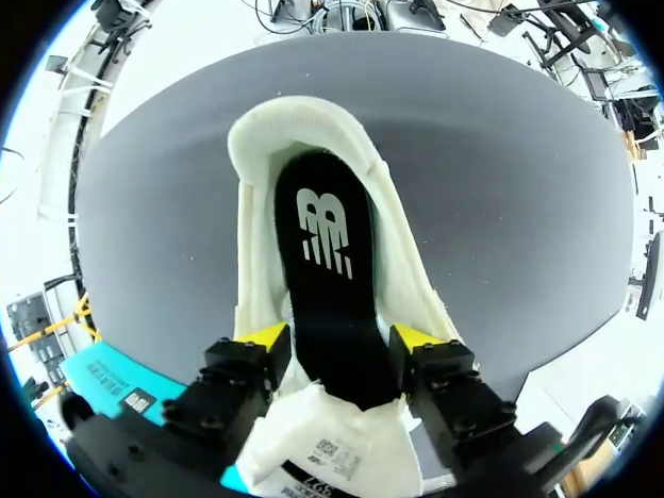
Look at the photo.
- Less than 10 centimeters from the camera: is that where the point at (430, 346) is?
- yes
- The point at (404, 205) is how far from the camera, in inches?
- 6.6 inches from the camera.
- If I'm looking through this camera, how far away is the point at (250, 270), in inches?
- 4.2 inches or so.
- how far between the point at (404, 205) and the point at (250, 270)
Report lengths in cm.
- Roughly 12.4 centimeters in a straight line.
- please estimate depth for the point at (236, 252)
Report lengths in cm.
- About 18.7 centimeters.
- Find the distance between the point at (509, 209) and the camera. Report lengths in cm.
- I'd estimate 15.7 centimeters.
